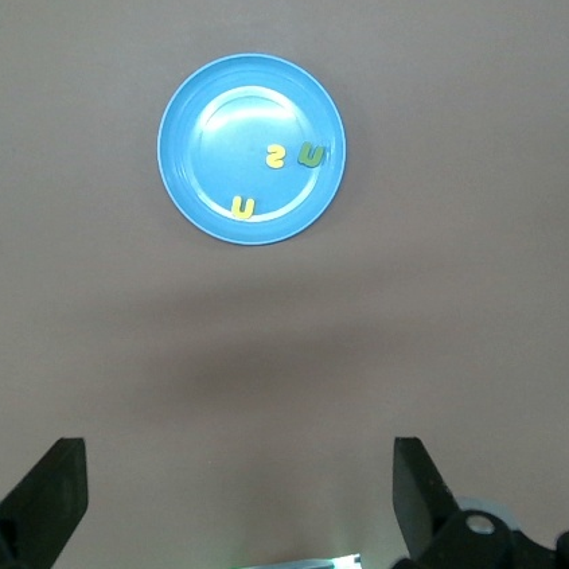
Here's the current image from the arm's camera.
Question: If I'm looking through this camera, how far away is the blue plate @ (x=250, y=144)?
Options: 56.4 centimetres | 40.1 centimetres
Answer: 56.4 centimetres

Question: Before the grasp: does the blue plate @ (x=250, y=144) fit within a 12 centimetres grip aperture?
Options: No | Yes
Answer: No

